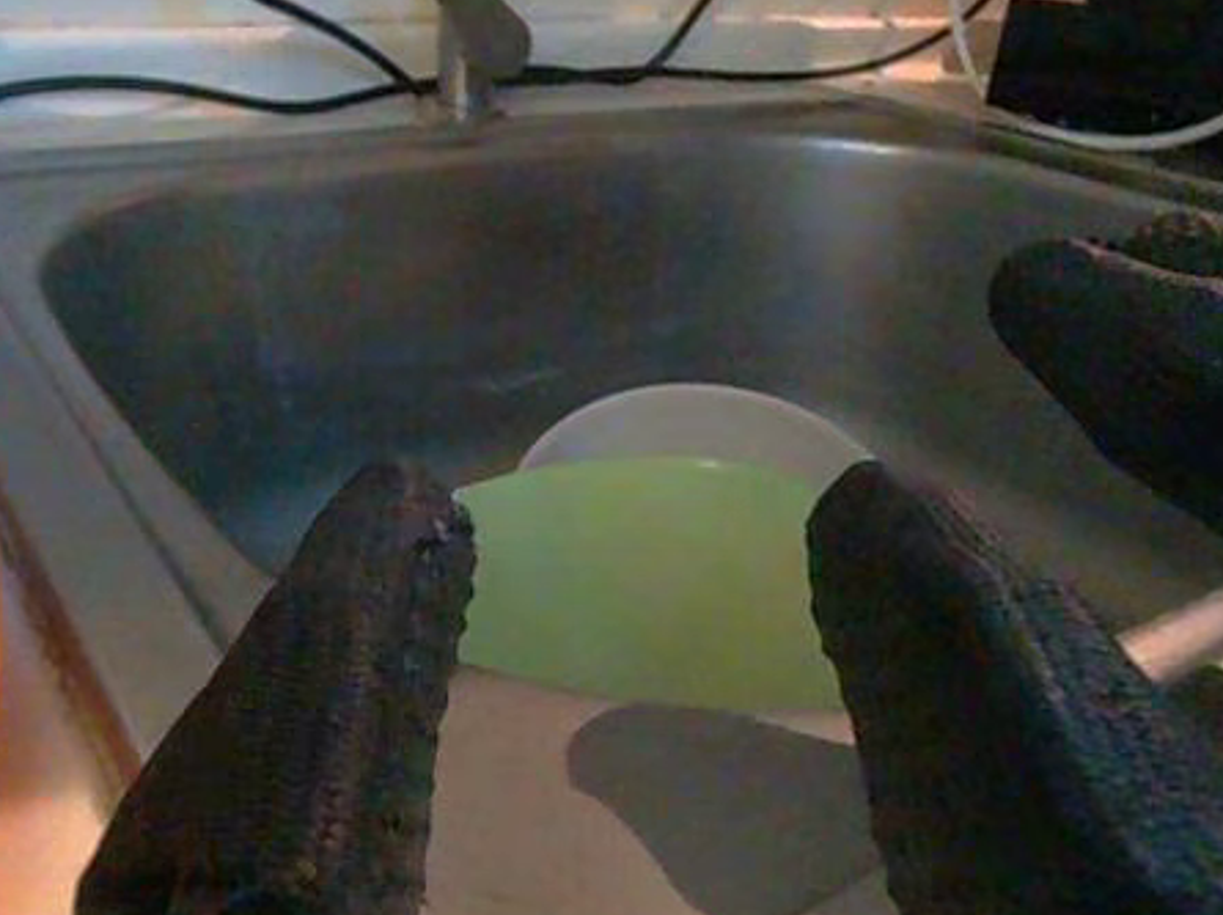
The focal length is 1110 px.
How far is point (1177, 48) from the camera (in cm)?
54.7
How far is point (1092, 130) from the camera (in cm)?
59.8
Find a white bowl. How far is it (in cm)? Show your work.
Location: (685, 419)
Endpoints: (558, 422), (849, 439)
Apparent size = sqrt((849 - 558)**2 + (439 - 422)**2) = 291 px
Real size ~ 12.6 cm
Depth = focal length * real size / apparent size = 1110 * 12.6 / 291 = 48.1 cm
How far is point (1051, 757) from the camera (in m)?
0.065
